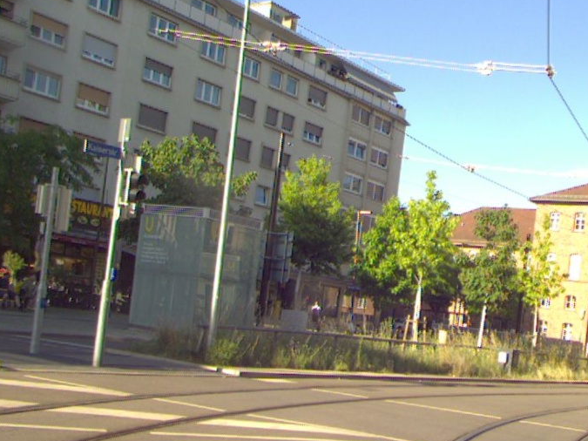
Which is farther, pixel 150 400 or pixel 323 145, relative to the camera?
pixel 323 145

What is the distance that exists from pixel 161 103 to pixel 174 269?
2741 cm

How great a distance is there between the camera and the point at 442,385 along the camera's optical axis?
22781 mm

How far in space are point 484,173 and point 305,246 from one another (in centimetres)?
1878

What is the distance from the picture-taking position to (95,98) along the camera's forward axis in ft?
175

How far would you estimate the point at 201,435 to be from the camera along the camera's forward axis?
998cm

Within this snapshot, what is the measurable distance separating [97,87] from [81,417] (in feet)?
147

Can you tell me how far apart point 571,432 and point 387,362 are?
9.44m

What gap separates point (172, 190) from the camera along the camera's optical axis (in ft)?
132

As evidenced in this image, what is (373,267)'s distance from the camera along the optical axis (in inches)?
1990

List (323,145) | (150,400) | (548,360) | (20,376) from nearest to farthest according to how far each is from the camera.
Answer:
(150,400) → (20,376) → (548,360) → (323,145)

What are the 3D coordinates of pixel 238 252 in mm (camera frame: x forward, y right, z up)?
(31374, -1892, -1143)

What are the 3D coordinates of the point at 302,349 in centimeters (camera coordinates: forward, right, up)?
(2118, 25, -309)

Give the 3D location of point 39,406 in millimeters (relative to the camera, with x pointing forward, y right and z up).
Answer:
(10924, -3074, -2224)

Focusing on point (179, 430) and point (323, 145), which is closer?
point (179, 430)

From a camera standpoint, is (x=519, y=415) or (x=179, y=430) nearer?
(x=179, y=430)

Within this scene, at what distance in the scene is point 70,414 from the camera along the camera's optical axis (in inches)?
422

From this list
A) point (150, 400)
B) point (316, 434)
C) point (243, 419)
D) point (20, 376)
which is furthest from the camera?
point (20, 376)

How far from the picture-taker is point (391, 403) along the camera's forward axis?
16597 millimetres

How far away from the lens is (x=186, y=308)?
30168 millimetres

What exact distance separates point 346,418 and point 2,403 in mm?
4893

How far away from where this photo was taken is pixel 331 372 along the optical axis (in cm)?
2066

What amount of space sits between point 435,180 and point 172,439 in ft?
61.8
